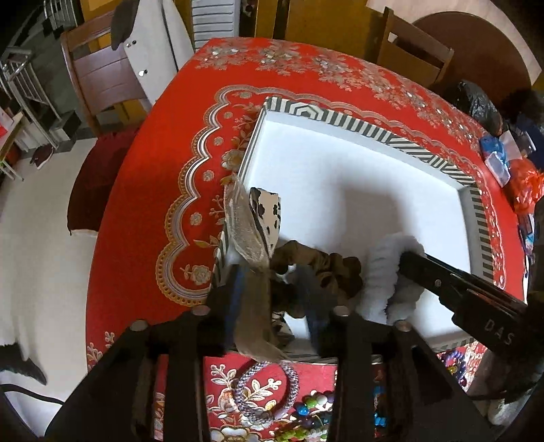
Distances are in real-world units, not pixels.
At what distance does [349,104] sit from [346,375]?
32.3 centimetres

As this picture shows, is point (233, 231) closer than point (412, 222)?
Yes

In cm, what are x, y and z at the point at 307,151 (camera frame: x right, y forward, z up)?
(4.0, 20.9, 7.5)

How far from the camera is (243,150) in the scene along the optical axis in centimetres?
20.5

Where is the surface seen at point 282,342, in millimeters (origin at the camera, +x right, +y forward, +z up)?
(9, 134, -87)

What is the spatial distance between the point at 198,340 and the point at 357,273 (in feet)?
0.421

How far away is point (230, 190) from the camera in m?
0.142

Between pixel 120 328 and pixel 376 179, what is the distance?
294 mm

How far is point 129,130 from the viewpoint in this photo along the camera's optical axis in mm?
598

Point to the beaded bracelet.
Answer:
(267, 391)

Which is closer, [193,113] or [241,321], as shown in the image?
[241,321]

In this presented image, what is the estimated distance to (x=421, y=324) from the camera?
155mm

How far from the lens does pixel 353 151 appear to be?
0.217m

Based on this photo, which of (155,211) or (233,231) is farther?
(155,211)

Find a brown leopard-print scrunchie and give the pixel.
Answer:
(320,269)

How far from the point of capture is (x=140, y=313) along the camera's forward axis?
0.457 ft

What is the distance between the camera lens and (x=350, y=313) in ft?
0.248

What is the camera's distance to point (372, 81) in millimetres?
310

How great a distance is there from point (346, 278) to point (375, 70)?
1.562ft
